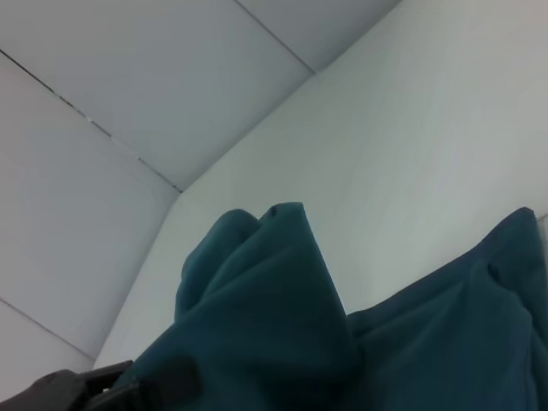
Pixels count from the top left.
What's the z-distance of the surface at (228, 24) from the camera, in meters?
1.077 m
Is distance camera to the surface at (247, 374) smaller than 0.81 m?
Yes
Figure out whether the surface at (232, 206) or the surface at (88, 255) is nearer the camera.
The surface at (232, 206)
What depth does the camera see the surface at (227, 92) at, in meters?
1.166 m
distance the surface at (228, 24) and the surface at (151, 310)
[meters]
0.441 m
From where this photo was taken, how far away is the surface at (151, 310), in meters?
1.010 m
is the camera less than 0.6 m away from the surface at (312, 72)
No
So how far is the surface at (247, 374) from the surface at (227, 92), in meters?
0.803 m
